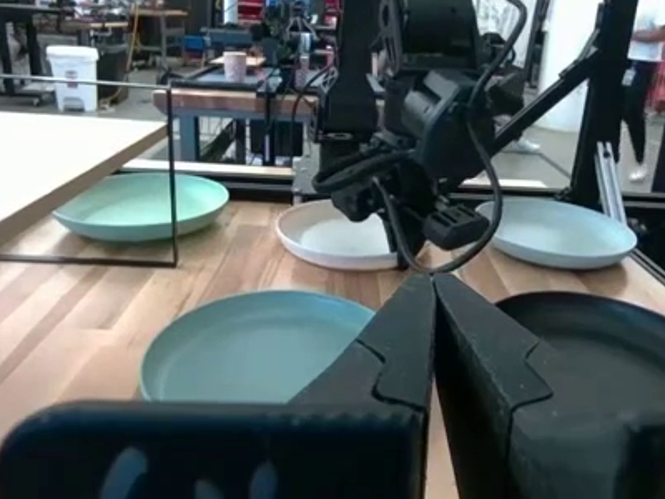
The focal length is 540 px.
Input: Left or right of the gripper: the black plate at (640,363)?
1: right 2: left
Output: 1
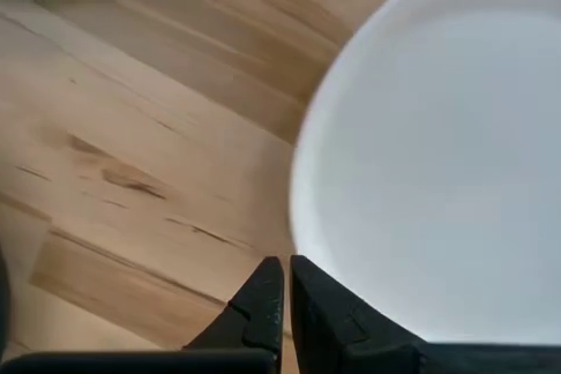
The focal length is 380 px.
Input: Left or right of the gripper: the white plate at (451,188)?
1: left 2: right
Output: 2
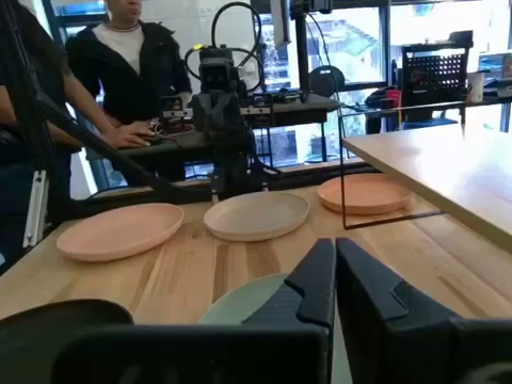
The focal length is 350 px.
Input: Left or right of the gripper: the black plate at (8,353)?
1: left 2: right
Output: 1
